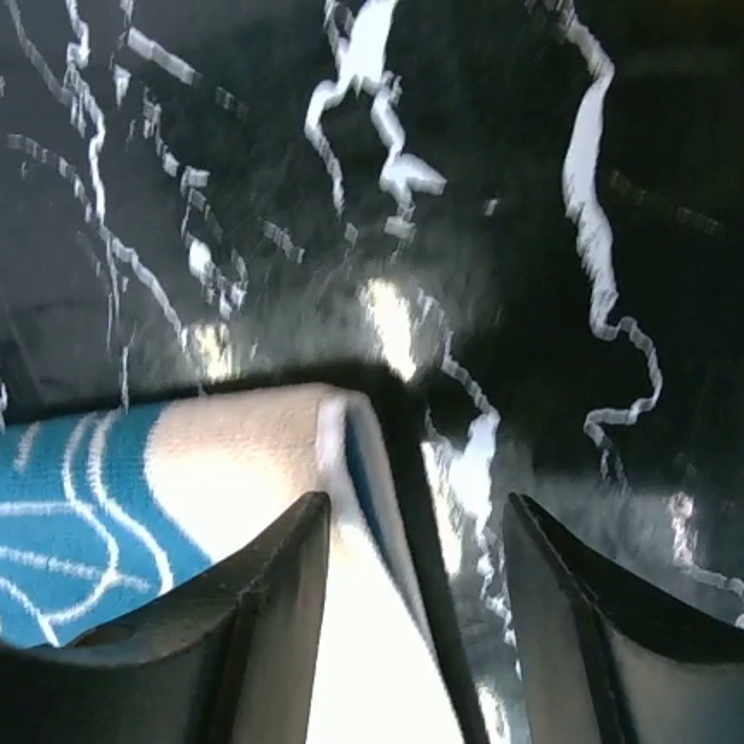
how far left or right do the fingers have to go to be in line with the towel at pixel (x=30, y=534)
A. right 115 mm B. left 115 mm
B

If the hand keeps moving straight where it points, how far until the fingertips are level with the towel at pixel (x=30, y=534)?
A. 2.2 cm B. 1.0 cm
A

